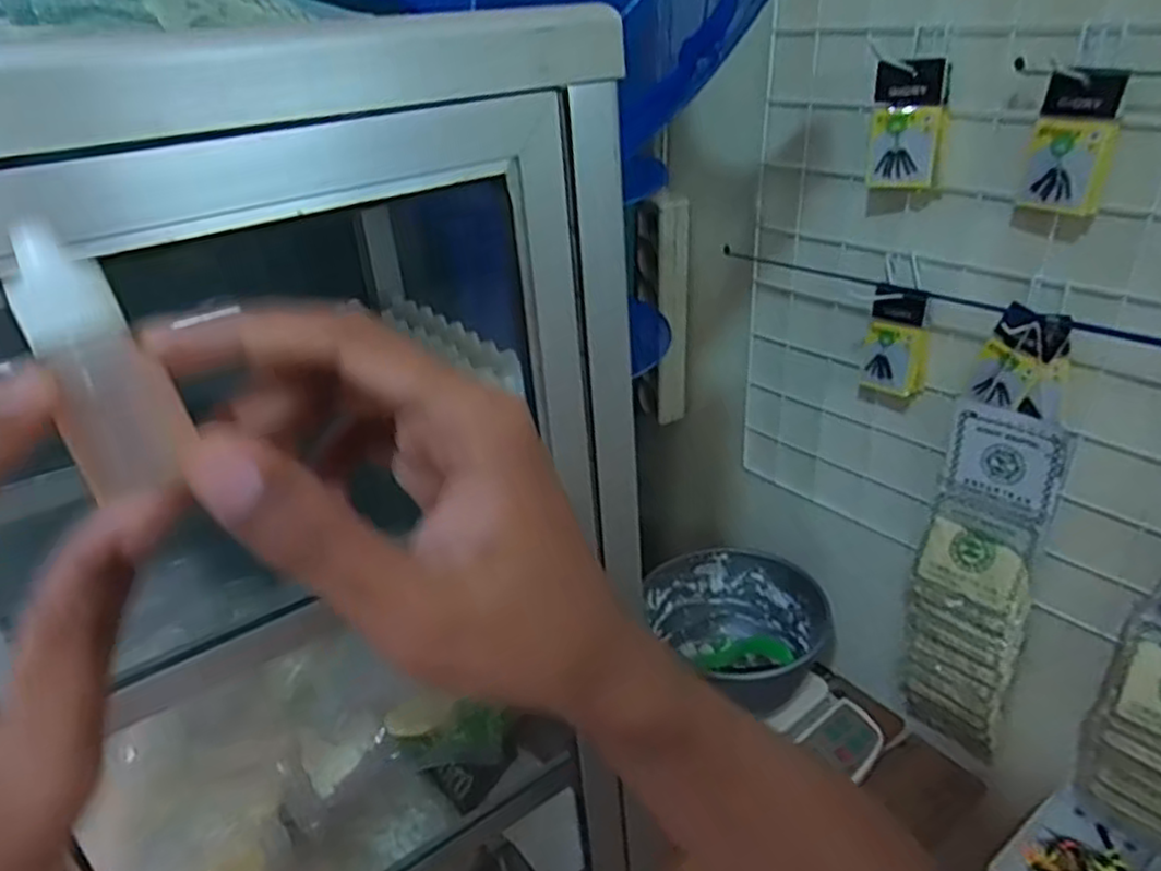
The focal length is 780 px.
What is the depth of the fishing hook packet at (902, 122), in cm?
62.8
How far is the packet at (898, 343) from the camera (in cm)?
71.3
